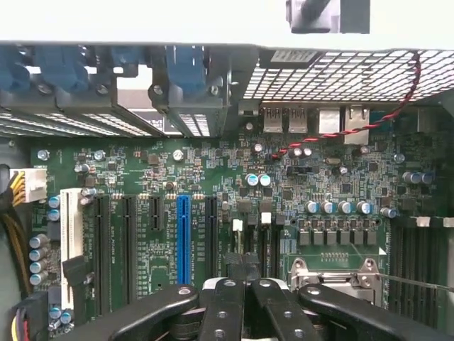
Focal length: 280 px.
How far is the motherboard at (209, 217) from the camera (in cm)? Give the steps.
Real size ≈ 32.0 cm
Edge pixels: (33, 231), (445, 199)
Apparent size = sqrt((445 - 33)^2 + (231 - 199)^2) = 413 px
Distance = focal length * real size / apparent size = 280 * 32.0 / 413 = 21.7 cm
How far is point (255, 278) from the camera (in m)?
0.122
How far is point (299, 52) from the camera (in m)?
0.073
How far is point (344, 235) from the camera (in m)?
0.209
